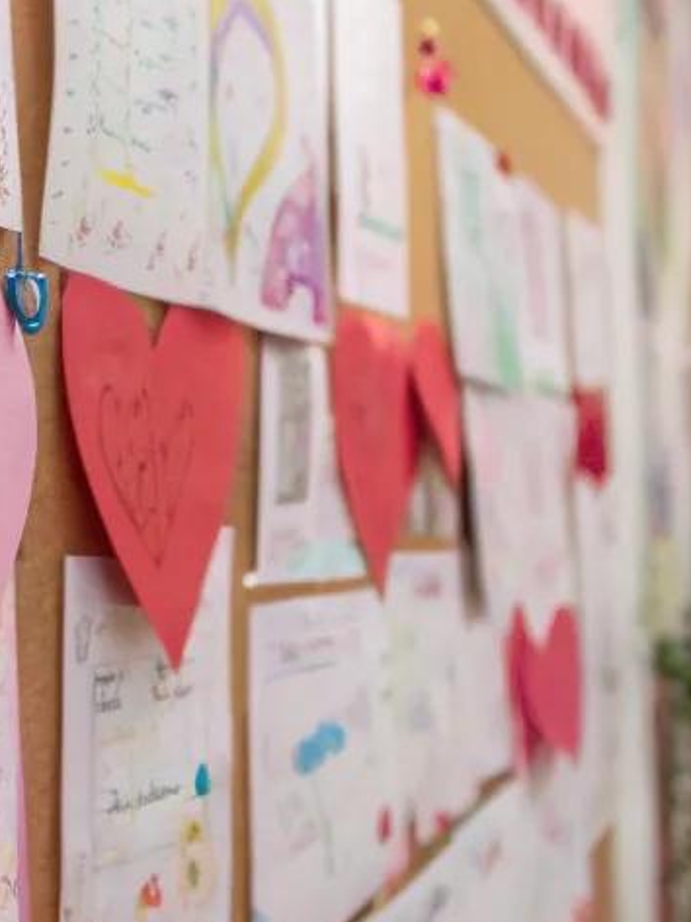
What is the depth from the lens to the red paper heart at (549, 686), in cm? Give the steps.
Edges: (558, 609), (568, 758)
Actual size parallel to the image plane: about 14.5 cm
Size in pixels = sqrt((568 - 558)^2 + (758 - 609)^2) = 149 px
Focal length: about 1780 px
Depth = focal length * actual size / size in pixels = 1780 * 14.5 / 149 = 173.2 cm
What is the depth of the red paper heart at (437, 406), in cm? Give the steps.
Edges: (424, 322), (457, 492)
Actual size parallel to the image plane: about 12.7 cm
Size in pixels = sqrt((457 - 424)^2 + (492 - 322)^2) = 173 px
Depth = focal length * actual size / size in pixels = 1780 * 12.7 / 173 = 130.7 cm
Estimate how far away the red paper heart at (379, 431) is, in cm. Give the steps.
Edges: (358, 311), (379, 587)
Actual size parallel to the image plane: about 17.7 cm
Size in pixels = sqrt((379 - 358)^2 + (587 - 311)^2) = 277 px
Depth = focal length * actual size / size in pixels = 1780 * 17.7 / 277 = 113.7 cm
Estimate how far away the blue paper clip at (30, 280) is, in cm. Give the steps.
Edges: (15, 235), (43, 334)
Actual size parallel to the image plane: about 3.9 cm
Size in pixels = sqrt((43 - 15)^2 + (334 - 235)^2) = 103 px
Depth = focal length * actual size / size in pixels = 1780 * 3.9 / 103 = 67.4 cm
